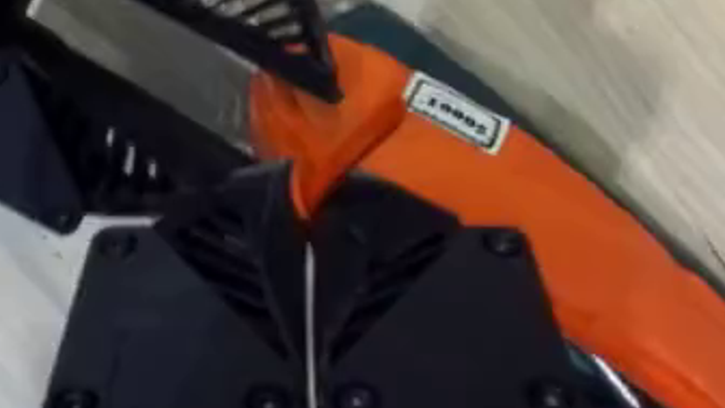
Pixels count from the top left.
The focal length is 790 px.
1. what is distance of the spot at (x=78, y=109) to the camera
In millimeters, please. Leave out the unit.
208
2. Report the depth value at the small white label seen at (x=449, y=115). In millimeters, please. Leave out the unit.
266
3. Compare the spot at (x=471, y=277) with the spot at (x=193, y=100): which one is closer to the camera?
spot at (x=471, y=277)
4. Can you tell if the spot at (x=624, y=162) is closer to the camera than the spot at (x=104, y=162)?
No
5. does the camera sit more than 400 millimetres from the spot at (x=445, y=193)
No
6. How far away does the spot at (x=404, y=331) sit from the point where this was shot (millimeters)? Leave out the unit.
126
